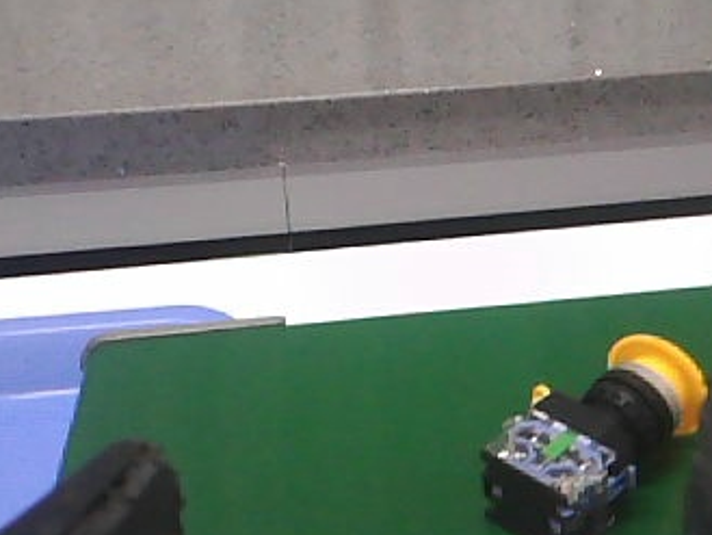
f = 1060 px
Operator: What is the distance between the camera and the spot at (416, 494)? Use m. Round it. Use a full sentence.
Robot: From the viewpoint of this photo, the spot at (416, 494) is 0.35m away.
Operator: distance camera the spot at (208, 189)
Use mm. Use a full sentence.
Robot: Measured from the camera, the spot at (208, 189) is 600mm away.
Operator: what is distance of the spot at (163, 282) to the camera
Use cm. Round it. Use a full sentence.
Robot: Seen from the camera, the spot at (163, 282) lies at a depth of 59cm.
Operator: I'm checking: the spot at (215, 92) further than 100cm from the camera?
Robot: no
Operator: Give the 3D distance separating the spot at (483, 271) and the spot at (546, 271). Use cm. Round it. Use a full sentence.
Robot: The vector from the spot at (483, 271) to the spot at (546, 271) has a length of 3cm.
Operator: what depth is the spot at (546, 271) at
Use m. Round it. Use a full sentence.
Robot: The spot at (546, 271) has a depth from the camera of 0.58m.
